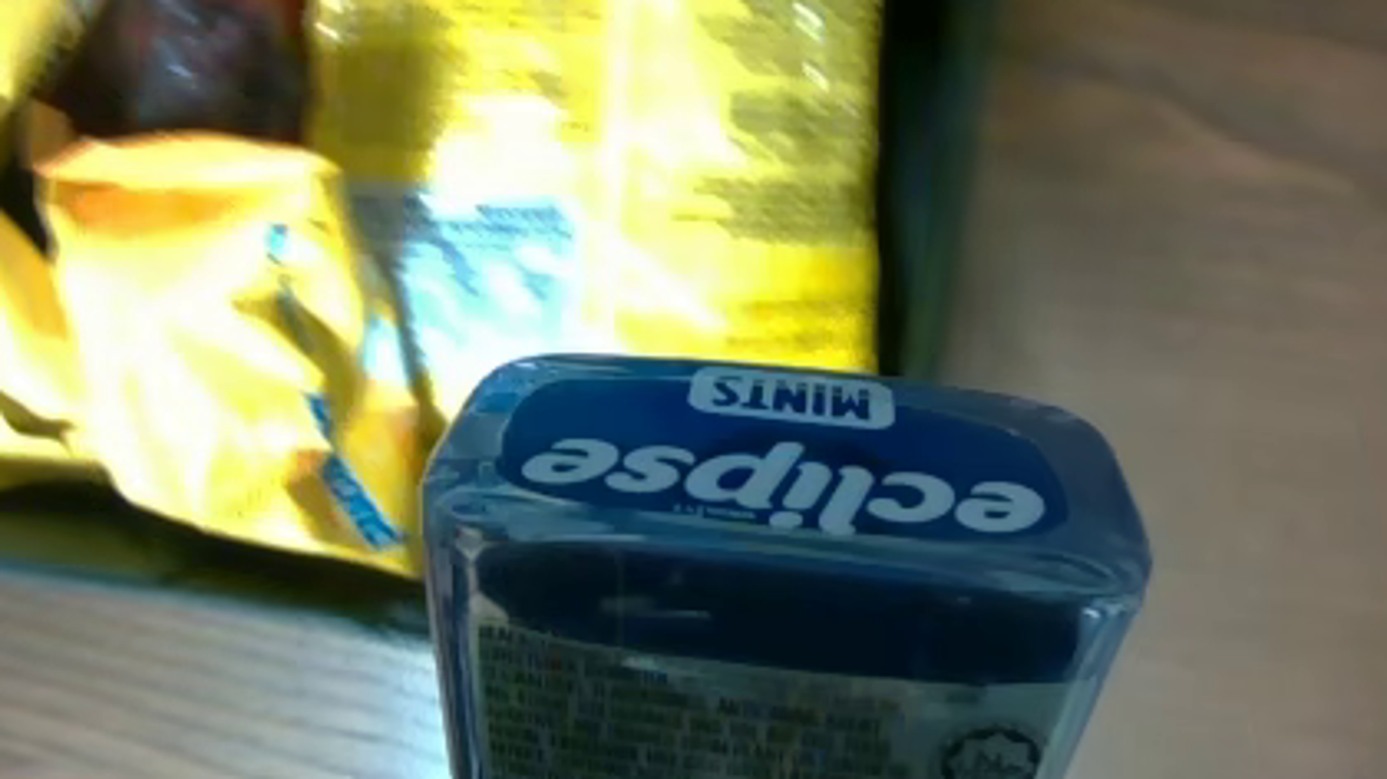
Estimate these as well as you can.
**Question:** Which way, right or left in the camera's view, would the yellow packet at (252, 414) move if kicked on the side turned toward the blue packet at (790, 572)? Format: JSON
**Answer:** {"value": "left"}

**Question:** Should the photographer's focus distance for the yellow packet at (252, 414) be set farther or nearer compared with that for the blue packet at (790, 572)? Format: JSON
**Answer:** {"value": "farther"}

**Question:** To bring the camera into contact with one of the blue packet at (790, 572) or the yellow packet at (252, 414), which needs more travel? Format: JSON
**Answer:** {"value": "the yellow packet"}

